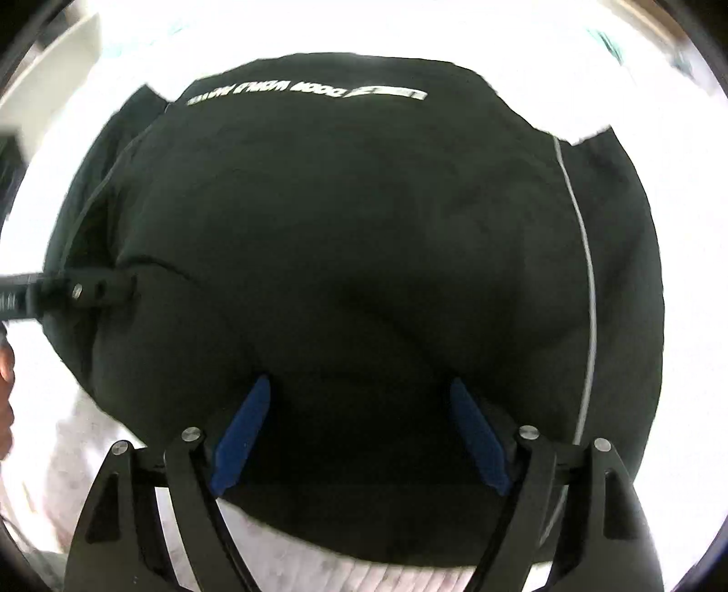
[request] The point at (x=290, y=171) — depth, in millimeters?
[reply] 142
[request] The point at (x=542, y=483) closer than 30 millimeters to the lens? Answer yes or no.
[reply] No
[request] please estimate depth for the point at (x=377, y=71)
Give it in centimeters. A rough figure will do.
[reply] 18
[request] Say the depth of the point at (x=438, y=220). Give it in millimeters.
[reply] 128
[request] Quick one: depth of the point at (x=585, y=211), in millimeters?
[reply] 130
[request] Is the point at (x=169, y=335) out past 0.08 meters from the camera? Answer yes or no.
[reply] Yes
